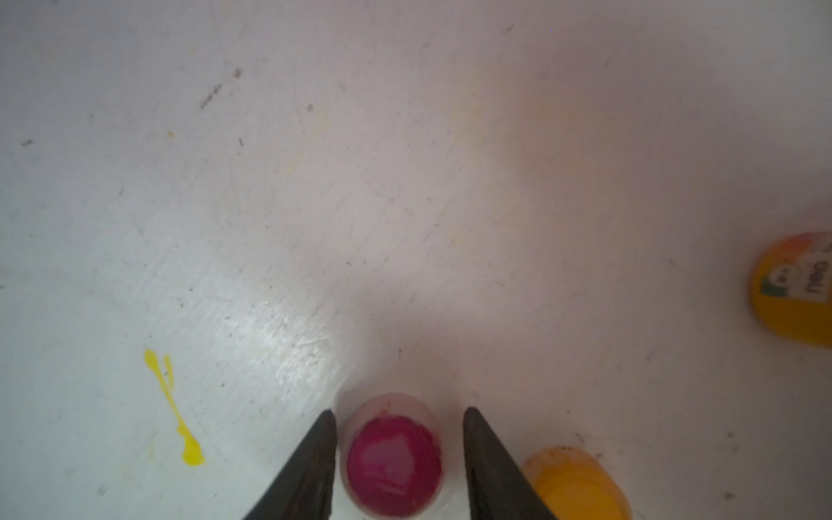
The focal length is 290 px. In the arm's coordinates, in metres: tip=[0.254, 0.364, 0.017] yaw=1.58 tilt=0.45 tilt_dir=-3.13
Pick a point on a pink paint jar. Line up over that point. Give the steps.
Pink paint jar: at (391, 443)
Spot straight below the gripper: (403, 425)
Offset right in the picture ≈ -0.003 m
Offset up in the picture ≈ 0.001 m
Picture right, in the arm's axes = (cos(yaw), sin(yaw)) = (cos(1.58), sin(1.58)) = (-0.009, 1.000)
Picture up, in the arm's axes = (-sin(yaw), cos(yaw)) = (-1.000, -0.009)
Move = offset right × picture right + offset up × picture up = -0.003 × (-0.009, 1.000) + 0.001 × (-1.000, -0.009) = (-0.001, -0.003) m
Target = tip + move = (0.254, 0.364) + (-0.001, -0.003) = (0.253, 0.361) m
Length of the move = √((-0.001)² + (-0.003)²) = 0.003 m
Already lined up (within 0.02 m)? 0.003 < 0.02, so yes
